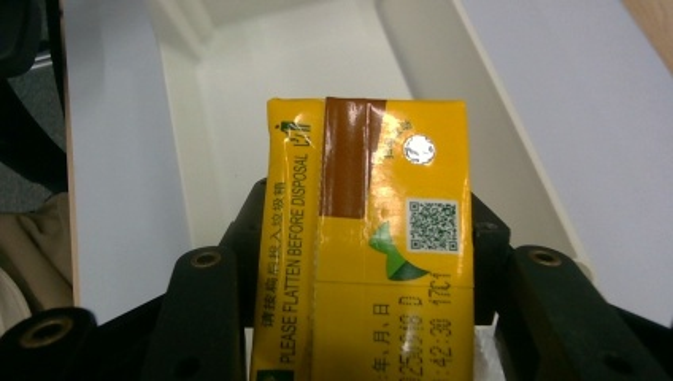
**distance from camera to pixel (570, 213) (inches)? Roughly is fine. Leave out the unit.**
10

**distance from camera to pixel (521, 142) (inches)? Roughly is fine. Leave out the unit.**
7

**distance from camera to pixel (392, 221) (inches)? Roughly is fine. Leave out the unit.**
3

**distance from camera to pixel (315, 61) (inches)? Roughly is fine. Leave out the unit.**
12

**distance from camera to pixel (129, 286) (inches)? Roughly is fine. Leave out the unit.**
10

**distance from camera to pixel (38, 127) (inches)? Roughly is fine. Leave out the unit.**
15

